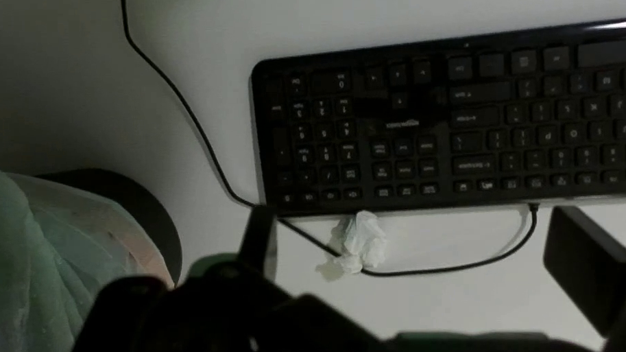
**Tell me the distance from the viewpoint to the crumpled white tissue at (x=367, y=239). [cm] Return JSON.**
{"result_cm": 42.6}

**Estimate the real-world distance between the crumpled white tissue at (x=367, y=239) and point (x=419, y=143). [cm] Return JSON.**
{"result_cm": 9.2}

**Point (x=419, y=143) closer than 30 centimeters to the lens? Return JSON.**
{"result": false}

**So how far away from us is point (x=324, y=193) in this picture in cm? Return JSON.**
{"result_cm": 43.1}

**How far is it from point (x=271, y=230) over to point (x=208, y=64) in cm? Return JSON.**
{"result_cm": 32.2}

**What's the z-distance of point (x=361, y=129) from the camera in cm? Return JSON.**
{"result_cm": 41.7}

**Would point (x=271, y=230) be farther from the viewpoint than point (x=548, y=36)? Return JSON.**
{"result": false}

